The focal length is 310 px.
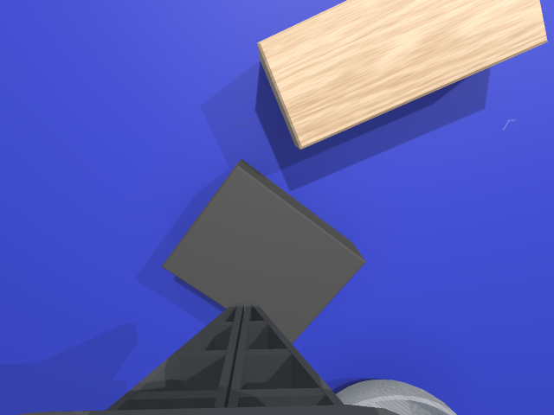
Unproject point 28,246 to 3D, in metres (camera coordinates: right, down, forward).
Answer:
(-0.147, 0.023, 0.184)

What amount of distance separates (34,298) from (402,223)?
0.230 meters

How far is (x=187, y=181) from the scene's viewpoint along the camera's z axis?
175mm

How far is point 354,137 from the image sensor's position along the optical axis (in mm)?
171

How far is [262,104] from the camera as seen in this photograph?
6.53 inches

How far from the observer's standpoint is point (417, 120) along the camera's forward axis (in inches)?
6.66

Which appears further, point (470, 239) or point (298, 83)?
point (470, 239)

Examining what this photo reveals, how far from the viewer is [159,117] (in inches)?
6.56

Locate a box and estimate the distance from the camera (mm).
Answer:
(264,252), 156 mm

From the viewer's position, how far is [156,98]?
0.539ft

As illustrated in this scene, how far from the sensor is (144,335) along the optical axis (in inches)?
7.88

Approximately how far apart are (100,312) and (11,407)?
10.2cm

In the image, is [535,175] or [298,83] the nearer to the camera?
[298,83]

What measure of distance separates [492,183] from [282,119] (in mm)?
127

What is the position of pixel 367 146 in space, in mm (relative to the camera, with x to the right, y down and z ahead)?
(50, -34, 172)

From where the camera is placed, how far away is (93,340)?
0.657 feet

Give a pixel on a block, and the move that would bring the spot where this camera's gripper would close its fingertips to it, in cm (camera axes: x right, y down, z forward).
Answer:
(388,56), offset (5.7, -10.0, 2.4)

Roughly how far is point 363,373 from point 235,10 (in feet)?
0.764

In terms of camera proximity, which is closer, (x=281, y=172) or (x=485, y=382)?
(x=281, y=172)
